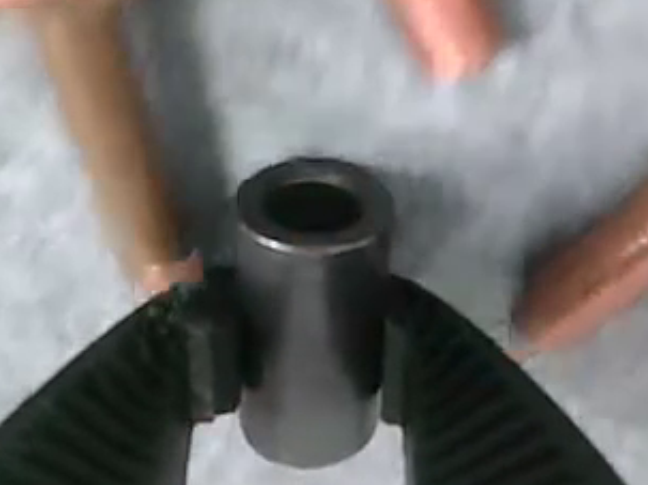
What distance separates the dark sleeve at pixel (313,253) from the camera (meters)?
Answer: Roughly 0.100 meters.
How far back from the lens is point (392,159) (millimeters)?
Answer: About 113 millimeters.
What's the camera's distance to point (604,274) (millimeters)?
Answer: Point (604,274) sits about 109 millimeters away.
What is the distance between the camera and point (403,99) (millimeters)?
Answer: Close to 108 millimeters.
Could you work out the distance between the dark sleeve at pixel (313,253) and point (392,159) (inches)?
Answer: It comes to 0.7 inches.
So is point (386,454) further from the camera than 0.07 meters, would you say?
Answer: yes
